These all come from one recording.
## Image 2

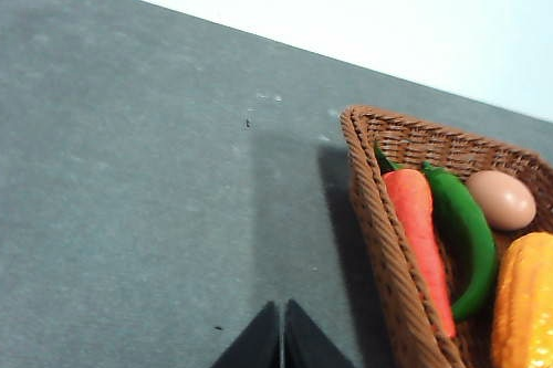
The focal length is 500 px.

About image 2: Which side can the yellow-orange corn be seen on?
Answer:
right
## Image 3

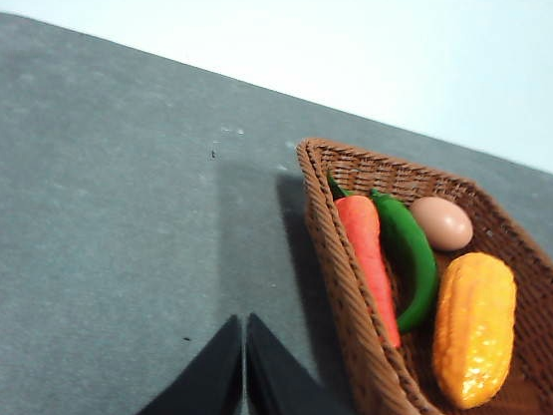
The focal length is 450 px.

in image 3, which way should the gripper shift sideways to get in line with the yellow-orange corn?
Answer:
right
